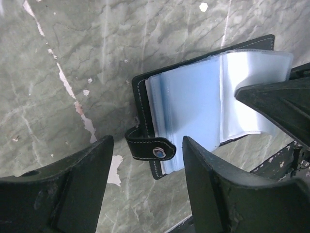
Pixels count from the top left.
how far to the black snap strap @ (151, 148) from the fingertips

Distance from the claw tips to the black snap strap @ (151, 148) is estimated at 0.022 metres.

